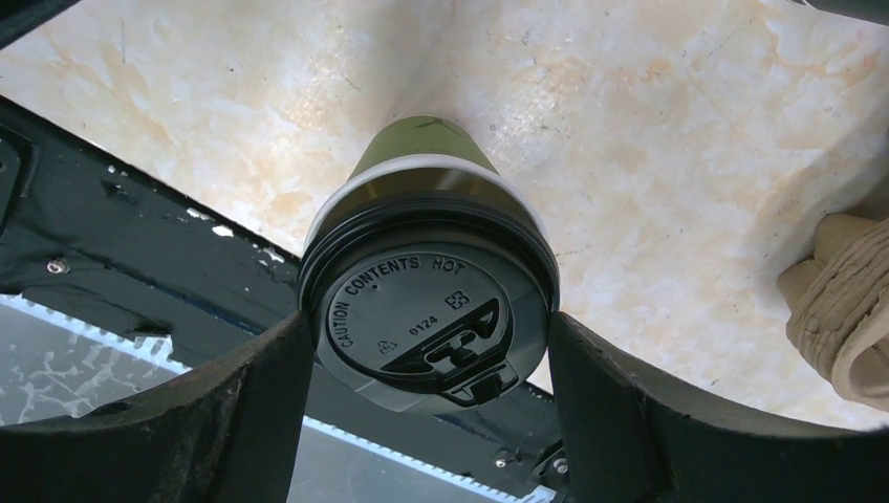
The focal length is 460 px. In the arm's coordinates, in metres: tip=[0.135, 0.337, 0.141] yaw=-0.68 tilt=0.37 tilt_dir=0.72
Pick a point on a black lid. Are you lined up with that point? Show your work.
Black lid: pixel (430, 275)
Where the gripper would land: (432, 317)
Error right in the picture ≈ 0.000 m
Error up in the picture ≈ 0.023 m
Picture right, in the arm's axes = (cos(yaw), sin(yaw)) = (cos(-0.68), sin(-0.68)) = (0.778, -0.629)
Picture up, in the arm's axes = (-sin(yaw), cos(yaw)) = (0.629, 0.778)
Move = error right × picture right + error up × picture up = 0.000 × (0.778, -0.629) + 0.023 × (0.629, 0.778) = (0.014, 0.018) m
Target = tip + move = (0.135, 0.337) + (0.014, 0.018) = (0.149, 0.355) m
Distance to move = √(0.014² + 0.018²) = 0.023 m
Lined up (within 0.02 m)? 0.023 ≥ 0.02, so no
